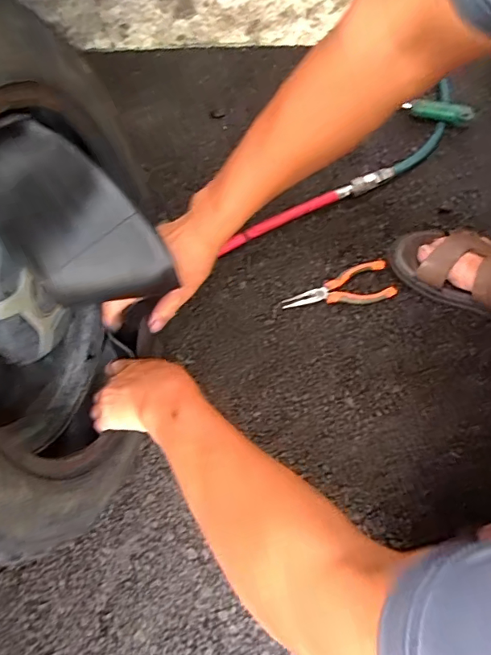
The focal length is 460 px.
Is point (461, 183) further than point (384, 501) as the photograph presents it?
Yes

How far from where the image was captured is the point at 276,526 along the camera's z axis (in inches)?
10.07

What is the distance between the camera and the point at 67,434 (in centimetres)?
48.4

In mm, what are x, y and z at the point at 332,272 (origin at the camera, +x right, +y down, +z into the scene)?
(128, -81, 672)

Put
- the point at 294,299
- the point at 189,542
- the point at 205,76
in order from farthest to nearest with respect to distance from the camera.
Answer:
the point at 205,76, the point at 294,299, the point at 189,542

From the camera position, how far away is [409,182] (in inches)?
28.04

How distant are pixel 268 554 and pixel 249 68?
2.634 feet

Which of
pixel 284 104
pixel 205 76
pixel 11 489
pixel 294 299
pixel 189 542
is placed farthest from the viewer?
pixel 205 76

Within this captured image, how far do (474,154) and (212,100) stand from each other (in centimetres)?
44.1

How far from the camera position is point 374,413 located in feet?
1.964

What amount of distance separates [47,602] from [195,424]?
1.216 ft

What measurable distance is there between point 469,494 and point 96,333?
49.6 centimetres

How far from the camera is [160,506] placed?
1.884ft

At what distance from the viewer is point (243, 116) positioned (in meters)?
0.770

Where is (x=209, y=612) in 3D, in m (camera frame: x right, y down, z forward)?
(-0.042, 0.332, 0.533)

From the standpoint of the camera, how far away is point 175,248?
1.517 feet

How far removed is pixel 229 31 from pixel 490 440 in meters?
0.800

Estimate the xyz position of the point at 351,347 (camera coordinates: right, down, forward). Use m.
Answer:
(0.146, 0.027, 0.633)

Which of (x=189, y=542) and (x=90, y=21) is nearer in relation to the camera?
(x=189, y=542)

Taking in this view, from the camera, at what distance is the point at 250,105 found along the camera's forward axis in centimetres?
77.4

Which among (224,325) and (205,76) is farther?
(205,76)

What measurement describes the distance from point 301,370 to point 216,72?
22.07 inches

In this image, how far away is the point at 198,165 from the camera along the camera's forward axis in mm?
745
